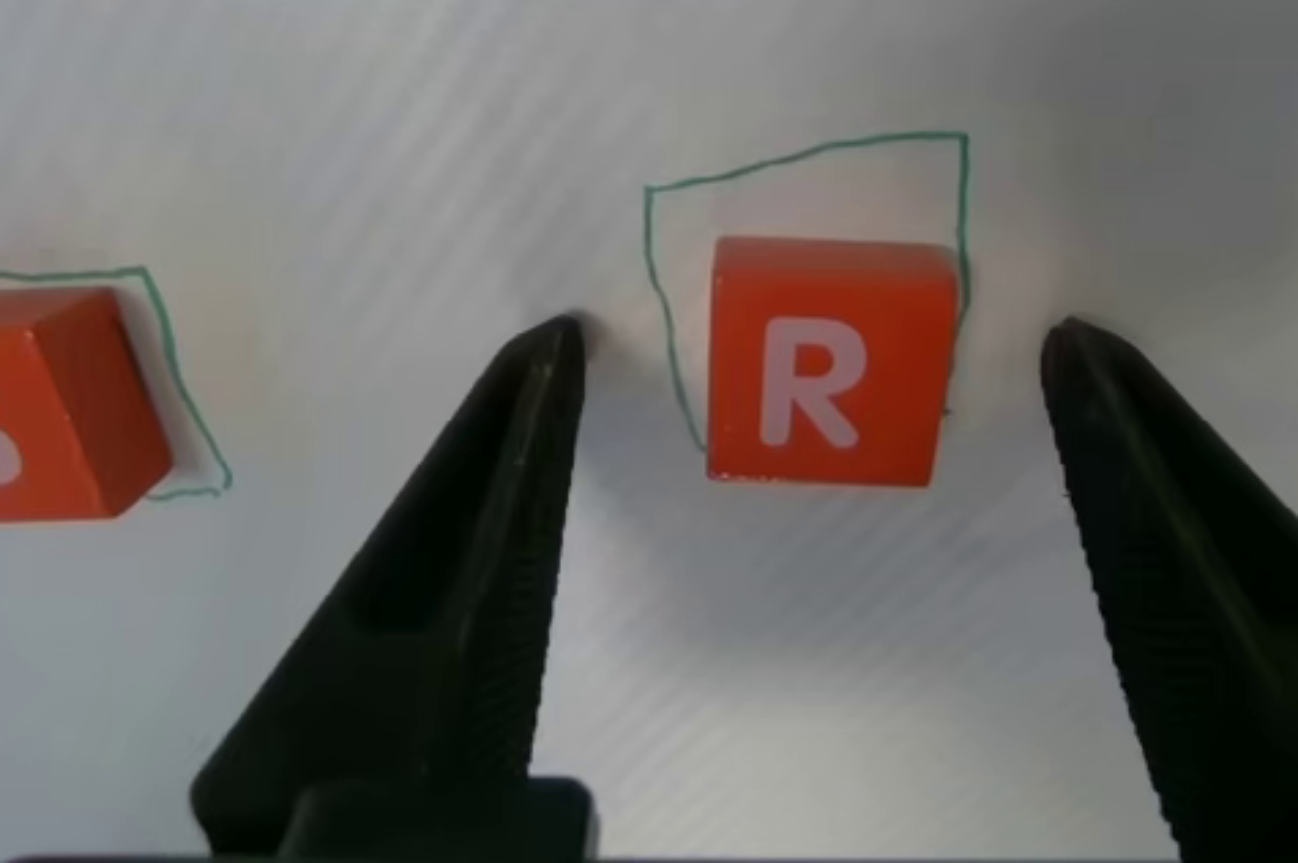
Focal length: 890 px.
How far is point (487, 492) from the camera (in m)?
0.093
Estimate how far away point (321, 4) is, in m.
0.106
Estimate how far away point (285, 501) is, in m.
0.135
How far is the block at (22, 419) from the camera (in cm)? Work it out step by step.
True size ≈ 3.1 cm
Edges: (17, 289), (26, 519)
Size in pixels = √((26 − 17)² + (519 − 289)²) = 230 px
Depth = focal length × true size ÷ size in pixels = 890 × 3.1 ÷ 230 = 12.0 cm
